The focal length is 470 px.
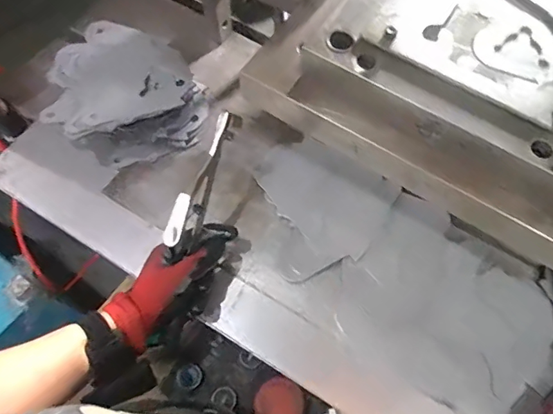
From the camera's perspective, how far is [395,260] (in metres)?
0.569

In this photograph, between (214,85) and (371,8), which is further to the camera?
(214,85)

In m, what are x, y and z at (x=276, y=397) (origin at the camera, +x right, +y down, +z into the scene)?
(0.001, 0.222, 0.567)

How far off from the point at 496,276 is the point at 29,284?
0.906 metres

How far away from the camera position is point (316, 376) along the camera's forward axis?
539mm

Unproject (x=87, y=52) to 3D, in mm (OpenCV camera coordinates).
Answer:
(-251, -207, 629)

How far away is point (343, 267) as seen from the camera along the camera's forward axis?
57.2cm

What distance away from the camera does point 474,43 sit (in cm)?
47.1

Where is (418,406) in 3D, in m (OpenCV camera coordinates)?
(0.156, 0.219, 0.523)

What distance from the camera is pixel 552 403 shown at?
49.1 cm

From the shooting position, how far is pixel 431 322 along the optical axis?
54.9cm

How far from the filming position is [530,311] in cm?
53.6

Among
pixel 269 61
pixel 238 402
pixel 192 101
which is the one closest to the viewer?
pixel 269 61

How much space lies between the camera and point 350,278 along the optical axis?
22.37 inches

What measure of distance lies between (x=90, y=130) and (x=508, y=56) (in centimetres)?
48.9

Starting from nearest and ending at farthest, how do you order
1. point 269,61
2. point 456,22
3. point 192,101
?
point 456,22 → point 269,61 → point 192,101

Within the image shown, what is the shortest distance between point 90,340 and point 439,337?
0.371 metres

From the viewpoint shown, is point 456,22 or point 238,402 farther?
point 238,402

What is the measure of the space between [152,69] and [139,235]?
0.215 metres

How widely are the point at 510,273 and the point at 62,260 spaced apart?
5.654 feet

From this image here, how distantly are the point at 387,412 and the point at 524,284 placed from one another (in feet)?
0.727

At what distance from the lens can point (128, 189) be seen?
63.2cm
